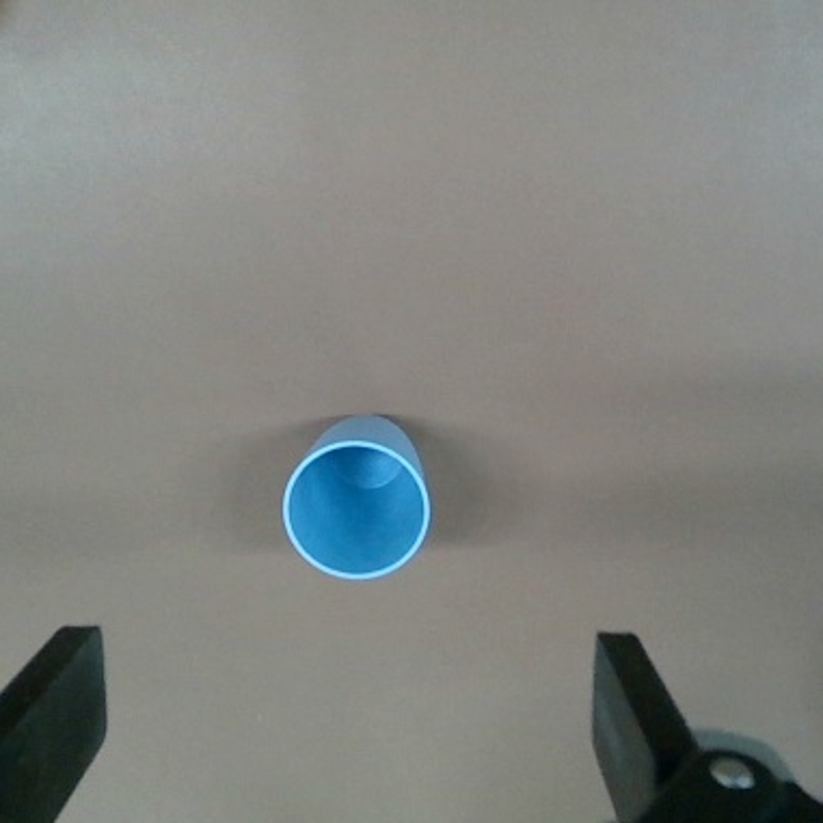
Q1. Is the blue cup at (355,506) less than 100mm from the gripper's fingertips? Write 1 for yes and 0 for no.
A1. 0

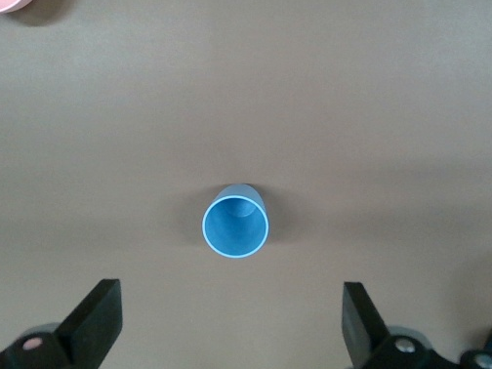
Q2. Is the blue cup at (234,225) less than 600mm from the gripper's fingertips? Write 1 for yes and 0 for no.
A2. 1

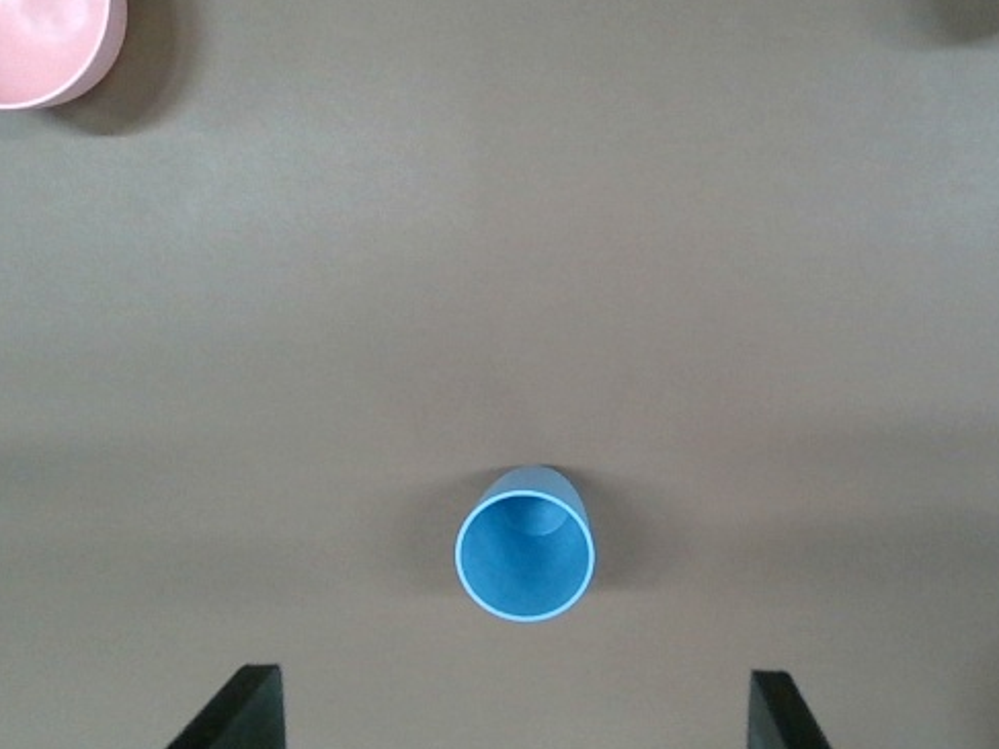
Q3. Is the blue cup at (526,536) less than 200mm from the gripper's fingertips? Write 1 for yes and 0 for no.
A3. 0

